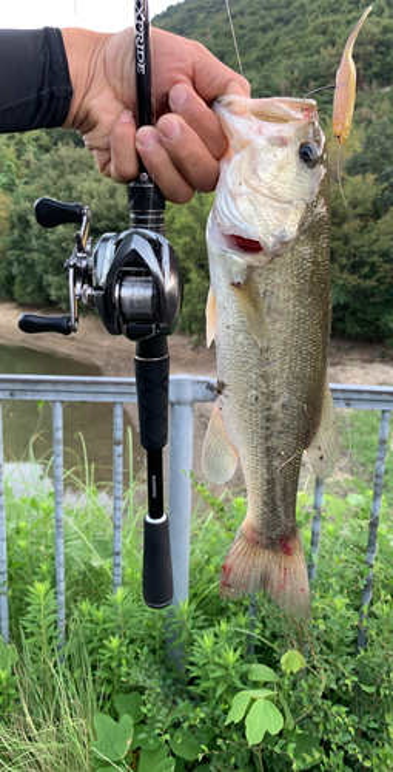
Depth estimate for the rod grip at (153, 391), please. Measure in centimetres. Roughly is fine. Around 57 centimetres.
How much extra depth does the largemouth bass at (272, 337) have over the fishing lure at (345, 87)? Measure in centimetres. Roughly is fine. Around 11 centimetres.
How far back from the lens is the point at (47, 65)? Measure in centimetres. Roughly is fine. Around 54 centimetres.
Estimate how far from the lens the point at (245, 291) is. Measure in centimetres. Roughly is fine. Around 54 centimetres.
Please tell me the depth of the point at (281, 496) as seen from the camera. Measure in centimetres. Roughly is fine. Around 62 centimetres.
